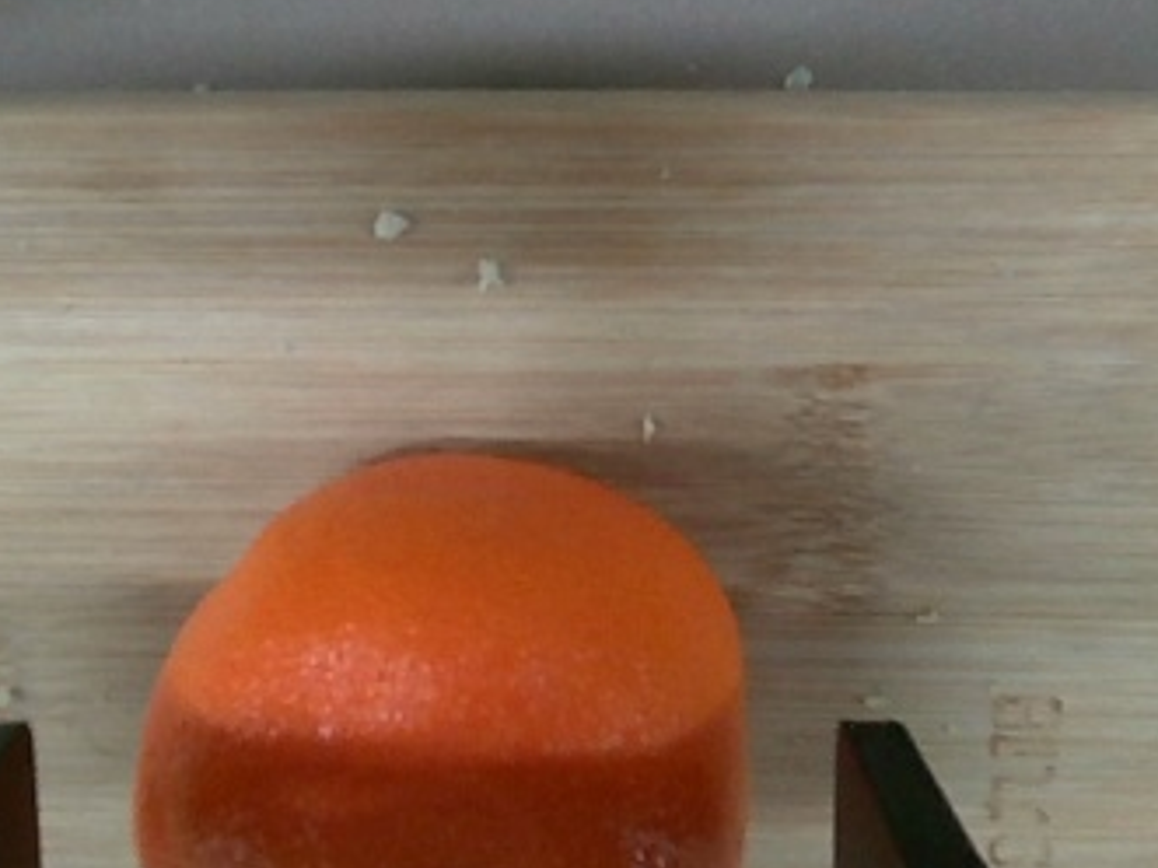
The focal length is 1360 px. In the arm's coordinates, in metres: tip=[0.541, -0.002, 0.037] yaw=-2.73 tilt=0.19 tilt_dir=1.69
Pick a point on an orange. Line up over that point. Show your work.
Orange: at (446, 757)
Spot straight below the gripper: (440, 751)
Gap right in the image ≈ 0.004 m
Gap up in the image ≈ 0.014 m
Image right, in the arm's axes = (cos(yaw), sin(yaw)) = (cos(-2.73), sin(-2.73)) = (-0.916, -0.400)
Image up, in the arm's axes = (-sin(yaw), cos(yaw)) = (0.400, -0.916)
Move = gap right × image right + gap up × image up = 0.004 × (-0.916, -0.400) + 0.014 × (0.400, -0.916) = (0.002, -0.014) m
New position = tip + move = (0.541, -0.002) + (0.002, -0.014) = (0.543, -0.016) m
Distance to move = √(0.002² + (-0.014)²) = 0.014 m
Lined up before the move (within 0.02 m)? 0.014 < 0.02, so yes
